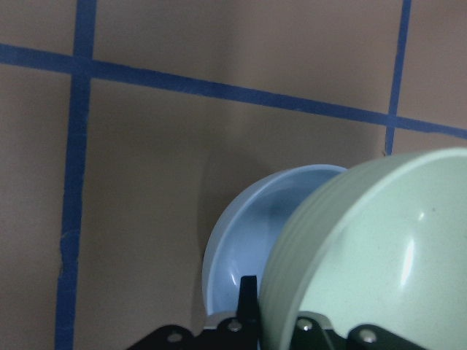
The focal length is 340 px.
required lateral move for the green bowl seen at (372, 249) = right
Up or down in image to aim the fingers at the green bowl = up
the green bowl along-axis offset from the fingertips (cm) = 1.9
